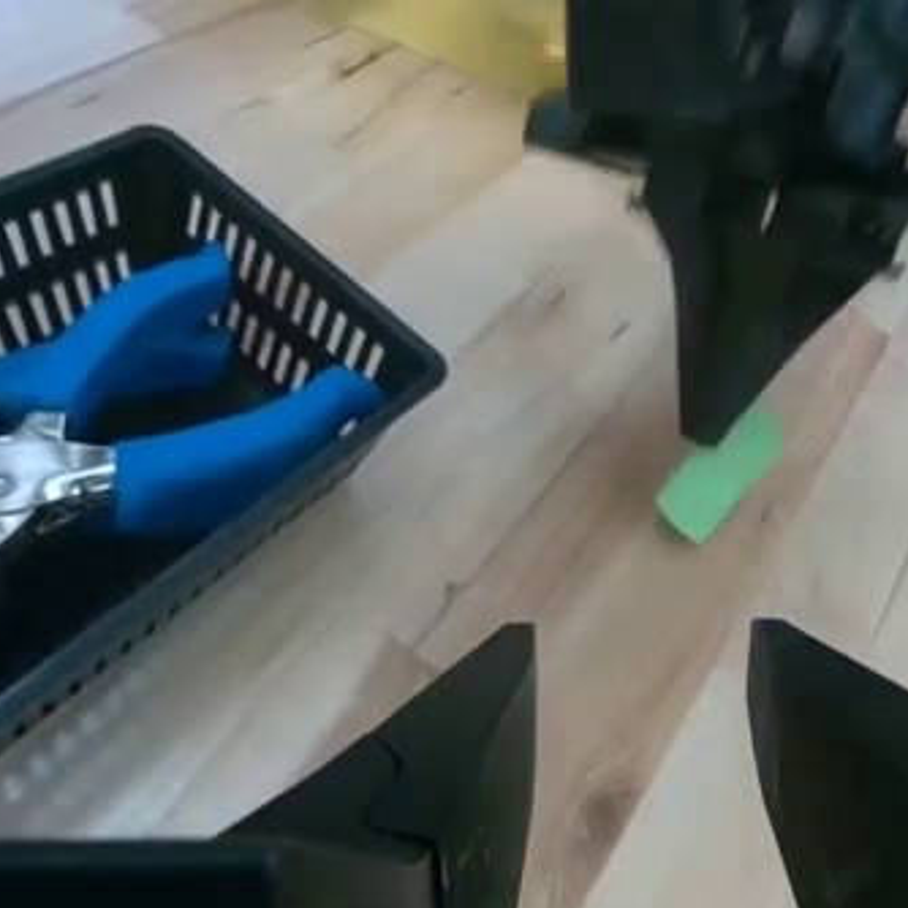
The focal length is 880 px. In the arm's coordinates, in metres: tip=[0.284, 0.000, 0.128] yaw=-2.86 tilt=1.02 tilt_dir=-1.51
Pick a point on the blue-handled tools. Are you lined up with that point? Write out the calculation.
Blue-handled tools: pixel (229, 468)
Spot straight below the gripper: (422, 888)
Gap right in the picture ≈ -0.064 m
Gap up in the picture ≈ 0.080 m
Picture right, in the arm's axes = (cos(yaw), sin(yaw)) = (cos(-2.86), sin(-2.86)) = (-0.961, -0.278)
Picture up, in the arm's axes = (-sin(yaw), cos(yaw)) = (0.278, -0.961)
Move = gap right × picture right + gap up × picture up = -0.064 × (-0.961, -0.278) + 0.080 × (0.278, -0.961) = (0.084, -0.059) m
Goal = tip + move = (0.284, 0.000) + (0.084, -0.059) = (0.368, -0.059) m
Length of the move = √(0.084² + (-0.059)²) = 0.103 m
Lined up (within 0.02 m)? 0.103 ≥ 0.02, so no
